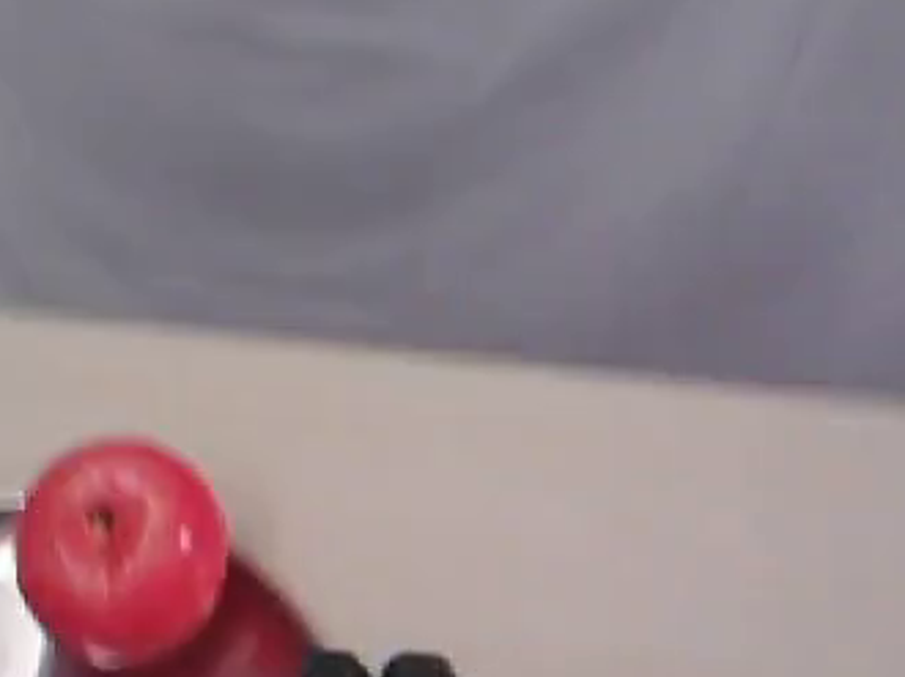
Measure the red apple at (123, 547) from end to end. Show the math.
Real size: about 8.7 cm
Endpoints: (123, 439), (123, 667)
Apparent size = 667 - 439 = 228 px
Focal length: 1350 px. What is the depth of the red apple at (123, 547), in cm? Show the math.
Depth = focal length * real size / apparent size = 1350 * 8.7 / 228 = 51.5 cm
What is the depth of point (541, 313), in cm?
115.9
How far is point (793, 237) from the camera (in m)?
1.06
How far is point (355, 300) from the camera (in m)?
1.18
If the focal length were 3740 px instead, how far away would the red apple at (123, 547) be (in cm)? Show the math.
Depth = focal length * real size / apparent size = 3740 * 8.7 / 228 = 142.7 cm
